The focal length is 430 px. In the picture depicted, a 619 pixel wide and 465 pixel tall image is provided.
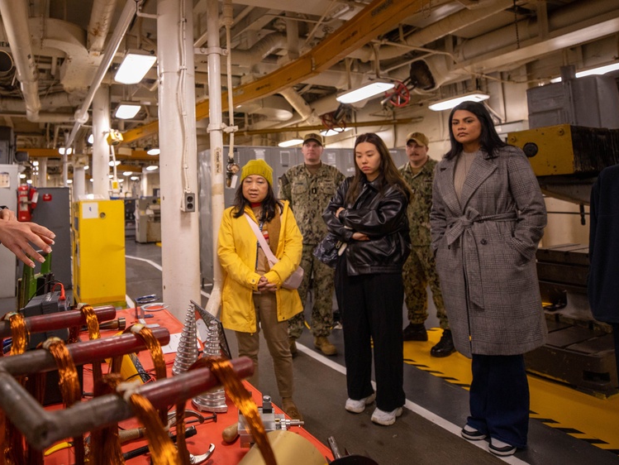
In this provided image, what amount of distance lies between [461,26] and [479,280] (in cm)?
433

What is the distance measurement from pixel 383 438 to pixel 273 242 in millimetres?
1343

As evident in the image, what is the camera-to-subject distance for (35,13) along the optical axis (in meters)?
5.73

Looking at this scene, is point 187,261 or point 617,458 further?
point 187,261

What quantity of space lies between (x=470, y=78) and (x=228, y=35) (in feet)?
20.4

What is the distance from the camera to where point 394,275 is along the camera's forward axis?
8.89 ft

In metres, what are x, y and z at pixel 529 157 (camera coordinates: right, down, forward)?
(1.67, -0.57, 3.42)

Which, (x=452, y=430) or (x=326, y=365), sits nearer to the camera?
(x=452, y=430)

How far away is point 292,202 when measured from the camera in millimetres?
4178

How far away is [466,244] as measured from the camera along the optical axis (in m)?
2.45

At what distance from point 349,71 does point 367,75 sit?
0.44m

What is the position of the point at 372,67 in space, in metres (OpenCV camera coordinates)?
(1.13, -3.01, 8.00)

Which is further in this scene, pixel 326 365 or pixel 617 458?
pixel 326 365

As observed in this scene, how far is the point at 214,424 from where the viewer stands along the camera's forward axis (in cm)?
136

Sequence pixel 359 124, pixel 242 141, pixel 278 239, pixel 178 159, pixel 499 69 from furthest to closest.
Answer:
pixel 242 141
pixel 359 124
pixel 499 69
pixel 178 159
pixel 278 239

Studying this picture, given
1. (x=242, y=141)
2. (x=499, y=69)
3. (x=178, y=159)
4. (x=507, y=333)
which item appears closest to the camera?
(x=507, y=333)

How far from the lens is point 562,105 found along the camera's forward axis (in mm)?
4166

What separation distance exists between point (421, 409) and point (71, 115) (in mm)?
10518

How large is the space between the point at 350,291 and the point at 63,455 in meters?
1.89

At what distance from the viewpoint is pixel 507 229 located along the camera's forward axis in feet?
7.84

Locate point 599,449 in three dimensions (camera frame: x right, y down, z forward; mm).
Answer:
(1601, 1203, 2514)

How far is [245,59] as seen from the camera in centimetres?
688

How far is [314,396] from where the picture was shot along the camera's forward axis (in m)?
3.18
